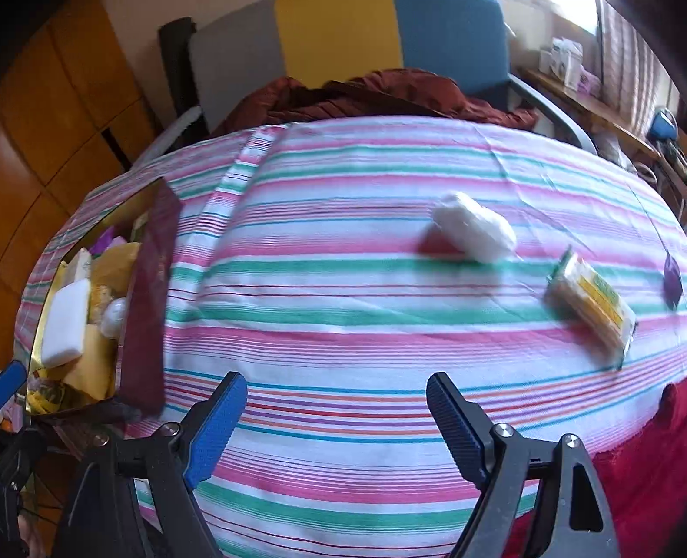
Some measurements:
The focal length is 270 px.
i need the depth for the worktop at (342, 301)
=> 192 millimeters
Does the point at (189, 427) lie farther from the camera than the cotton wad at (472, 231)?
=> nope
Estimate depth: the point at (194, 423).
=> 67 millimeters
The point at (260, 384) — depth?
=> 162 millimeters
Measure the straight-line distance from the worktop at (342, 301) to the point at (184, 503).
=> 164 millimeters
